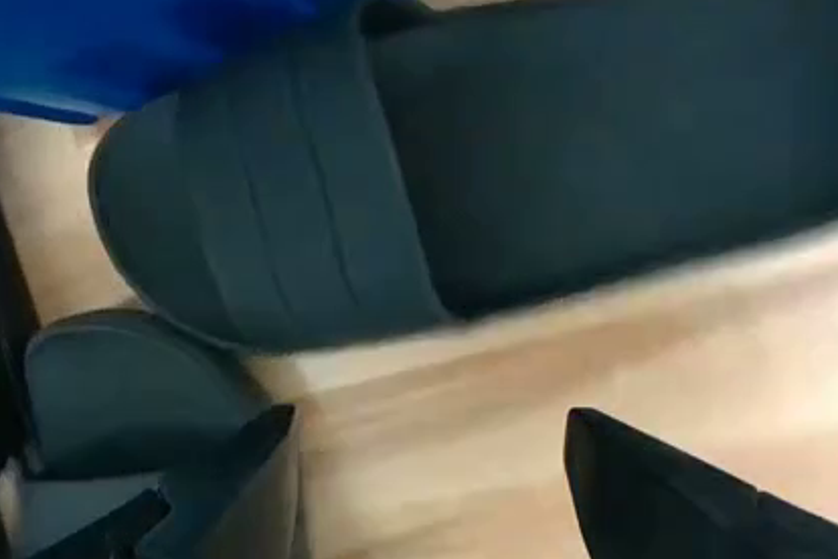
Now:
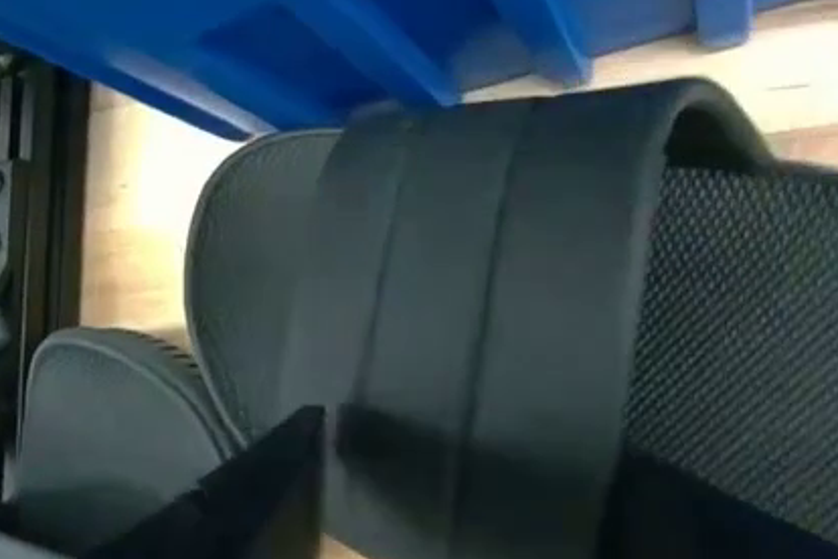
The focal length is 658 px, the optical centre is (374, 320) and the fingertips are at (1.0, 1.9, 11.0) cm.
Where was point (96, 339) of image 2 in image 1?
[76, 325]
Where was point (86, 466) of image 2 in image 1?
[105, 424]
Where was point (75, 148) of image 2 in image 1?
out of view
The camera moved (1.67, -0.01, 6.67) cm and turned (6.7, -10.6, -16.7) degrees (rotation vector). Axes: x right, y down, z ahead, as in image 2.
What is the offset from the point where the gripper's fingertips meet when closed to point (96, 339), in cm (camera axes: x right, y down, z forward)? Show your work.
In image 1: (76, 325)
Lens distortion: small
Without the rotation = (76, 325) rotated by (-6.7, 10.6, 16.7) degrees = (211, 335)
Shift in x = 211 - 96 = 115 px
Pixels from centre = 211 - 374 = -163 px
Depth = (focal length × move right - pixels from centre × move ahead) / shift = (658 × 1.67 - (-163) × 6.67) / 115 = (1098.86 - (-1087.21)) / 115 = 2186.07 / 115 = 19.0 cm
Right of the camera = (x - centre x) × depth / focal length = (96 - 374) × 19.0 / 658 = -8.0 cm
Down from the camera = (y - centre y) × depth / focal length = (339 - 320) × 19.0 / 658 = 0.5 cm
Offset = (right, down, depth) - fingertips = (-8.0, 0.5, 19.0) - (1.0, 1.9, 11.0) = (-9.0, -1.4, 8.0) cm
Between the fingers? no
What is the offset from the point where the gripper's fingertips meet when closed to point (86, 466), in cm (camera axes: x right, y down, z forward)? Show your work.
In image 1: (105, 424)
Lens distortion: small
Without the rotation = (105, 424) rotated by (-6.7, 10.6, 16.7) degrees = (205, 433)
Shift in x = 205 - 86 = 119 px
Pixels from centre = 205 - 374 = -169 px
Depth = (focal length × move right - pixels from centre × move ahead) / shift = (658 × 1.67 - (-169) × 6.67) / 119 = (1098.86 - (-1127.23)) / 119 = 2226.09 / 119 = 18.7 cm
Right of the camera = (x - centre x) × depth / focal length = (86 - 374) × 18.7 / 658 = -8.2 cm
Down from the camera = (y - centre y) × depth / focal length = (466 - 320) × 18.7 / 658 = 4.1 cm
Offset = (right, down, depth) - fingertips = (-8.2, 4.1, 18.7) - (1.0, 1.9, 11.0) = (-9.2, 2.2, 7.7) cm
Between the fingers? no
